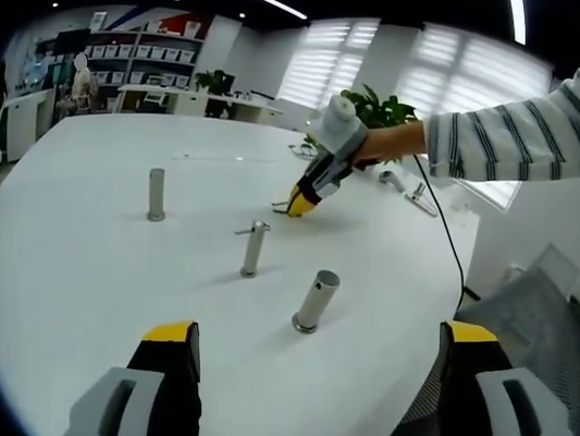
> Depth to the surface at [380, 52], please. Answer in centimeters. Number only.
227.2
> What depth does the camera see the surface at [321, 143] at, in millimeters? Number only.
306
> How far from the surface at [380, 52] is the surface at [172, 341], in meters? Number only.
3.330
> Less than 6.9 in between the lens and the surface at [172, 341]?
yes
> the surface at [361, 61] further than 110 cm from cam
yes
